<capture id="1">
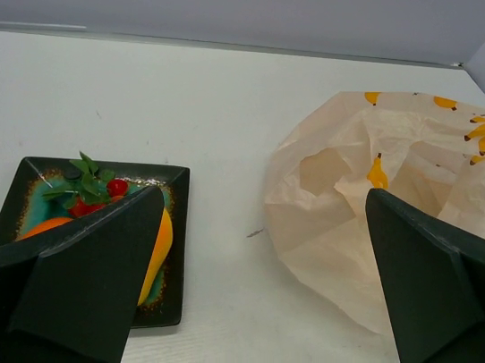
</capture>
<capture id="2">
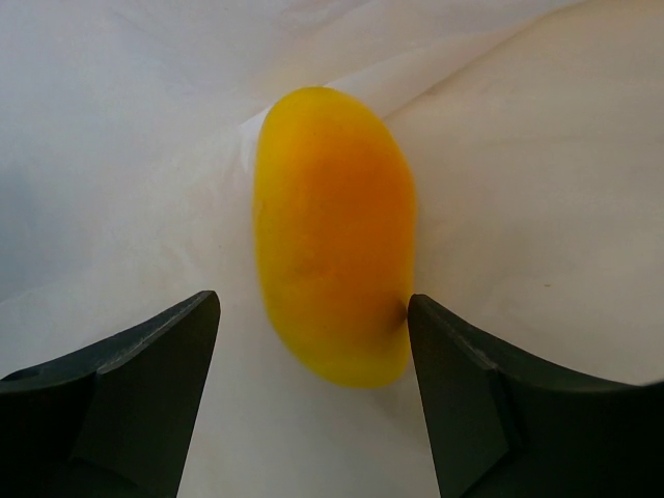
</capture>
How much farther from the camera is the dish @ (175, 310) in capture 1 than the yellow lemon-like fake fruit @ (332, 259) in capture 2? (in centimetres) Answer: 22.4 cm
